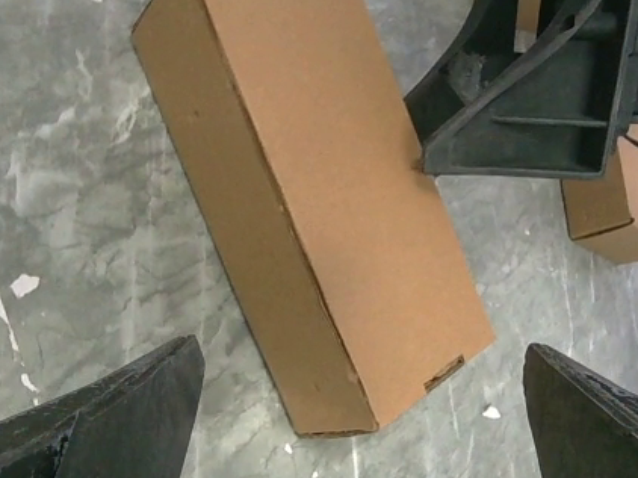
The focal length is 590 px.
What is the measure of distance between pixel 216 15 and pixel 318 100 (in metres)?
0.05

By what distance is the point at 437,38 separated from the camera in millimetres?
414

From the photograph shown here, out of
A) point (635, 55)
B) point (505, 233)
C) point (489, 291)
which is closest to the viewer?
point (635, 55)

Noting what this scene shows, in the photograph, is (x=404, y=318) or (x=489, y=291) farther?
(x=489, y=291)

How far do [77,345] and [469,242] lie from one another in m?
0.25

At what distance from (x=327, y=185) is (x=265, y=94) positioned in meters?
0.04

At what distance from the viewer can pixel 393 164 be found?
10.09 inches

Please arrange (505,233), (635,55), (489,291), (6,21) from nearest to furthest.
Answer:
(6,21), (635,55), (489,291), (505,233)

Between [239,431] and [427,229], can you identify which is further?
[427,229]

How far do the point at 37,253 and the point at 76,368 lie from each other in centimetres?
4.1

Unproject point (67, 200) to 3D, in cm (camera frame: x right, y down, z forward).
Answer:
(-8.8, -1.3, 21.7)

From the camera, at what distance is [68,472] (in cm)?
8.7

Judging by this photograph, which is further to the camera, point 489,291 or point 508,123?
point 489,291

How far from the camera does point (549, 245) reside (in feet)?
1.44

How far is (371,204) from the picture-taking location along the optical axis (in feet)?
0.79

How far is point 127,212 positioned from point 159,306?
0.04 m

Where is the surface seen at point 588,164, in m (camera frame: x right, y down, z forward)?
(0.122, -0.034, 0.261)

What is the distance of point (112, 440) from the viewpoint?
10.1 centimetres

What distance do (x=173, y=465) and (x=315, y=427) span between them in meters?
0.11

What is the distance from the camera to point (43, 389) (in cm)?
19.3

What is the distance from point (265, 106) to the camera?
0.716 ft

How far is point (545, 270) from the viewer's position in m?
0.42

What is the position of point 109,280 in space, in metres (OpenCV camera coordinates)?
(-0.075, 0.015, 0.218)
